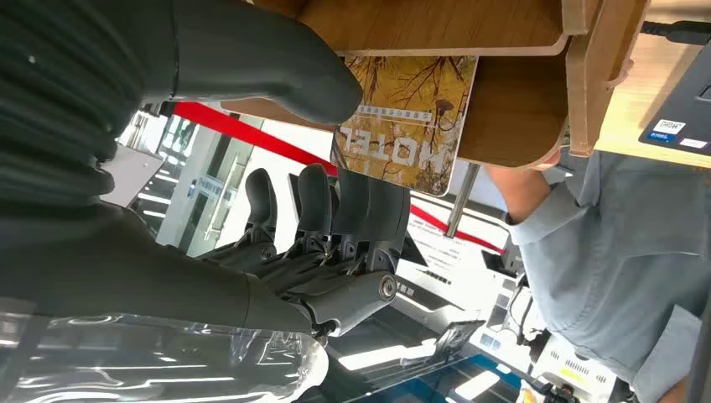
Input: The surface at x=527, y=382: how much farther than the surface at x=514, y=181, in centimeters? Return JSON.
Output: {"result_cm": 124.6}
Input: Give me the range from the camera to the surface at x=516, y=231. (in centimeters) Return JSON.
Output: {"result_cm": 50.3}
Input: What distance is there between the surface at x=516, y=231 and the surface at x=527, y=382, in centimeters? Return JSON.
Output: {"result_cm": 161.0}
